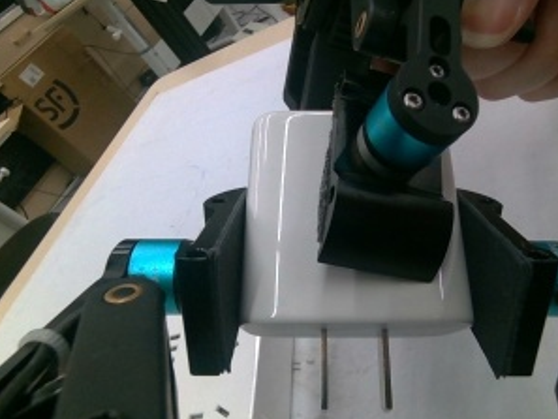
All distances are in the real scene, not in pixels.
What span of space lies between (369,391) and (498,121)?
0.170 m

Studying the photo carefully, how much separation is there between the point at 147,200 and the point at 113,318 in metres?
0.360

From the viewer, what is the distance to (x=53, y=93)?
2.229m

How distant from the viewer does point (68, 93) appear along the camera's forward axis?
2296mm

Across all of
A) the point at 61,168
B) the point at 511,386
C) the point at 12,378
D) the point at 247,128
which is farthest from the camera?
the point at 61,168

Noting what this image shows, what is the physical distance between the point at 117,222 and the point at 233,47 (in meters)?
0.295

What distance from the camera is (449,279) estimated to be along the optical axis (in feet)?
0.267

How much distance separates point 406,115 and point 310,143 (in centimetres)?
2.6

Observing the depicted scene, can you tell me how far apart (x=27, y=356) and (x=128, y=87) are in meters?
2.804

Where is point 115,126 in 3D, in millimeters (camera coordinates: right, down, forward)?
(-953, -485, 2482)

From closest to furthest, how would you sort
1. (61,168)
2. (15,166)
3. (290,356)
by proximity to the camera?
(290,356)
(15,166)
(61,168)

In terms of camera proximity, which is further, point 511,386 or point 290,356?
point 290,356

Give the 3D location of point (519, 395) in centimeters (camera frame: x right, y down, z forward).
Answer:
(8.9, 6.9, 14.3)

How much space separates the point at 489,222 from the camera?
7.9 cm

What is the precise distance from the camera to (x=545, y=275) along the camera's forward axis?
0.066m

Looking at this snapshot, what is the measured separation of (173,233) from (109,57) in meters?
2.554

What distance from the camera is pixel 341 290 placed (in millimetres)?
82

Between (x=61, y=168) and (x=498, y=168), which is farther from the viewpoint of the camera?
(x=61, y=168)

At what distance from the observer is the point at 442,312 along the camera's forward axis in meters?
0.078

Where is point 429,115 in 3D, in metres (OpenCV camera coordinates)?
(0.029, -0.018, 0.078)

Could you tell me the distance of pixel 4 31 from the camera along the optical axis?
2.253 metres

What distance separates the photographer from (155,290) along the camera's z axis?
7.1cm

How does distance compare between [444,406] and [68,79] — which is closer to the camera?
[444,406]
